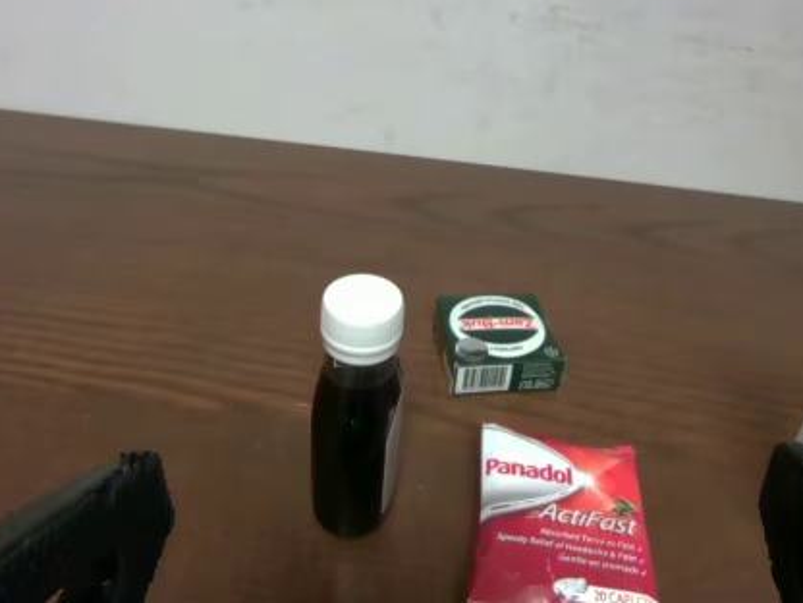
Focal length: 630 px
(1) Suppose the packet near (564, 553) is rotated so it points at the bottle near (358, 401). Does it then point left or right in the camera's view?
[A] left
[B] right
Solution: A
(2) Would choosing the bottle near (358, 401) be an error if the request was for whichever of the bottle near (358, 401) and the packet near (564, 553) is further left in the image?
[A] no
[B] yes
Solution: A
